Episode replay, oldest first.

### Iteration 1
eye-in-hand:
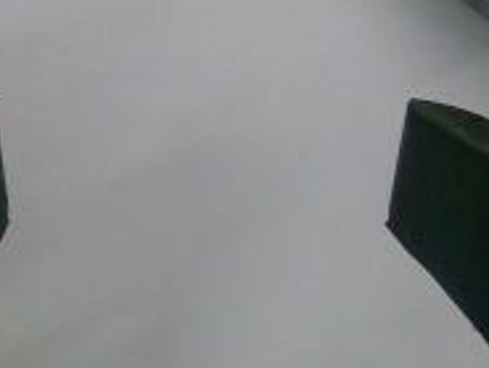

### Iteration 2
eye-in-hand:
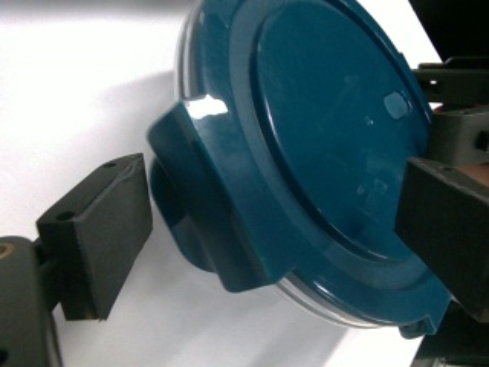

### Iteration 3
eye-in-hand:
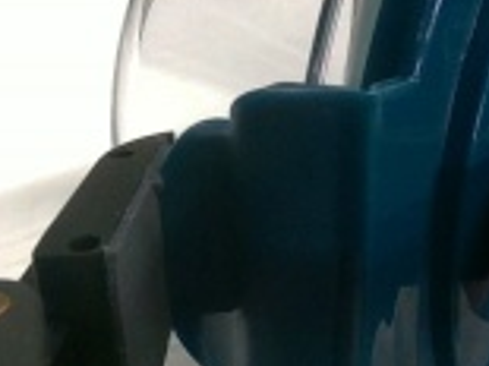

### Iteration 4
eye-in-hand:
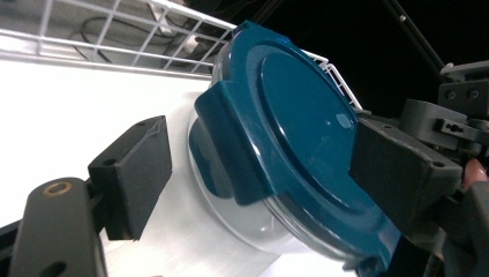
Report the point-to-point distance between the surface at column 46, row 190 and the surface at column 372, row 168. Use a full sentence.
Taking depth into account, the surface at column 46, row 190 and the surface at column 372, row 168 are 107 mm apart.
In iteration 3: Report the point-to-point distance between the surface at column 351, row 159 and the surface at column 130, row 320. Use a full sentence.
The surface at column 351, row 159 and the surface at column 130, row 320 are 33 mm apart.
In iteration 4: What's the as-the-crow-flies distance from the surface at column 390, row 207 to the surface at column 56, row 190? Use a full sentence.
The segment joining the surface at column 390, row 207 and the surface at column 56, row 190 has a length of 105 mm.
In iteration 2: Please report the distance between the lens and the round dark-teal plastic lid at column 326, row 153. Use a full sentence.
The round dark-teal plastic lid at column 326, row 153 has a depth from the camera of 108 mm.
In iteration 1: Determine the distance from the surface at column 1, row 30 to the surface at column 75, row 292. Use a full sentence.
The straight-line distance between the surface at column 1, row 30 and the surface at column 75, row 292 is 99 mm.
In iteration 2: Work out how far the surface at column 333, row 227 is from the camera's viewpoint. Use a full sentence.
The distance between the lens and the surface at column 333, row 227 is 98 mm.
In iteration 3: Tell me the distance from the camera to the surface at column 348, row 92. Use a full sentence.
The scene depth at the surface at column 348, row 92 is 83 mm.
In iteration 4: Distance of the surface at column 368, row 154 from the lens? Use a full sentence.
The estimated depth of the surface at column 368, row 154 from the camera is 100 mm.
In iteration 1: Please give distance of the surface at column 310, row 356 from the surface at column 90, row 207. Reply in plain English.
Straight-line distance, the surface at column 310, row 356 to the surface at column 90, row 207: 81 mm.
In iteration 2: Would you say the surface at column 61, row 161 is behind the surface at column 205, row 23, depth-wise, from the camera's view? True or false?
True.
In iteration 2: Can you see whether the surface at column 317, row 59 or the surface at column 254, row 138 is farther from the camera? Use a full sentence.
When the surface at column 317, row 59 and the surface at column 254, row 138 are compared by camera distance, the farther is the surface at column 317, row 59.
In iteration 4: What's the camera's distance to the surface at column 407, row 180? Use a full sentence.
The surface at column 407, row 180 appears at a camera distance of 80 mm.
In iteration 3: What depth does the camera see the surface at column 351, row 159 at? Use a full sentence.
Along the camera's viewing axis, the surface at column 351, row 159 is 84 mm out.
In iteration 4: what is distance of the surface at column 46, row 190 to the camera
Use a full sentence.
The camera sees the surface at column 46, row 190 at a depth of 65 mm.
